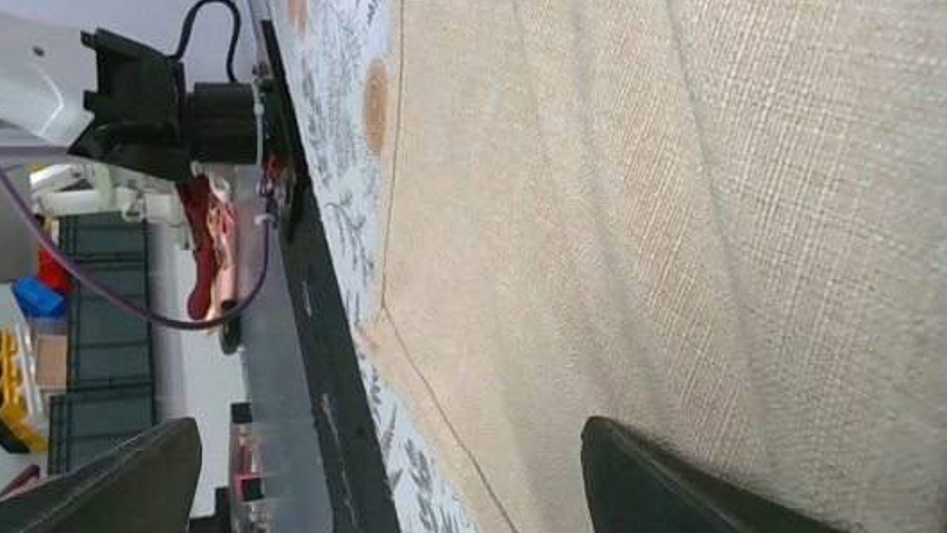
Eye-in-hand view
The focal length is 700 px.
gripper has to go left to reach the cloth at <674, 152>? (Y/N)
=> N.
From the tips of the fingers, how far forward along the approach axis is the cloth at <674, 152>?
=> 27 mm forward.
